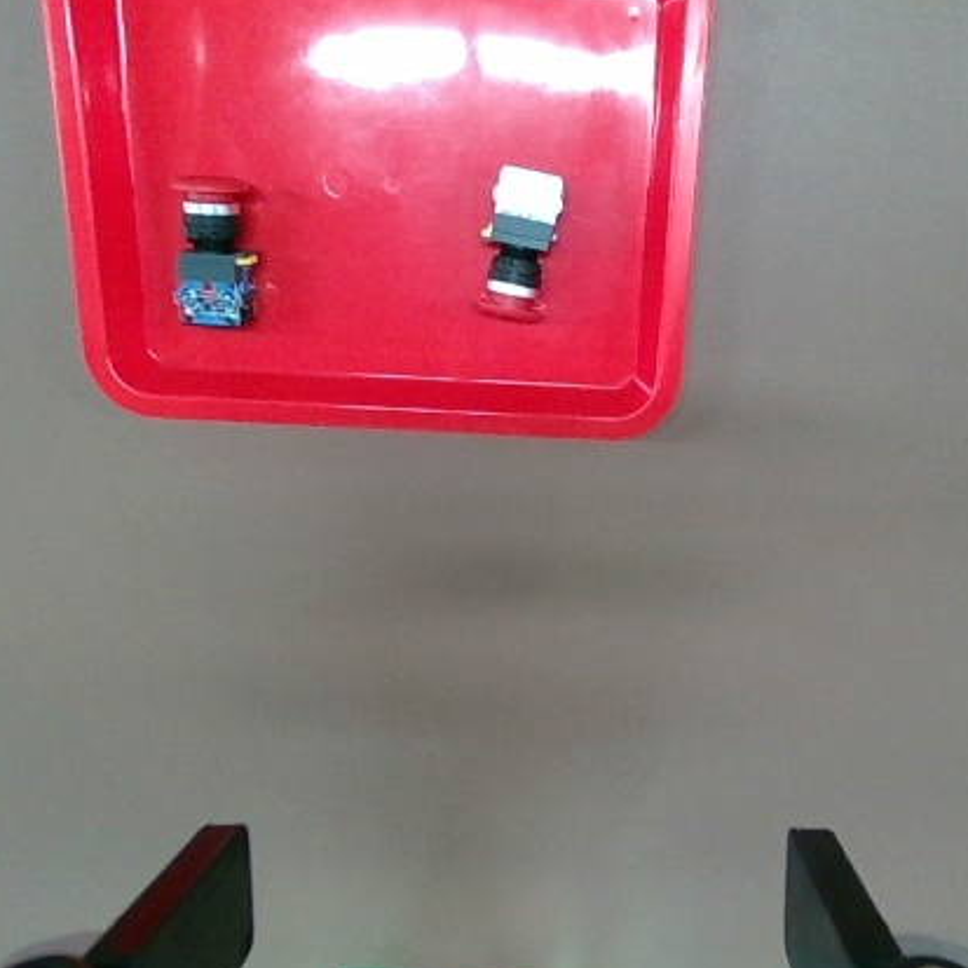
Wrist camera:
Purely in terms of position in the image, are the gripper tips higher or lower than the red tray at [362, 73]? lower
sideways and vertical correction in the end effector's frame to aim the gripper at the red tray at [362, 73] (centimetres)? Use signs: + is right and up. (-10.7, 26.5)
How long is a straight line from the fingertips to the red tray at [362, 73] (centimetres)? 44.8
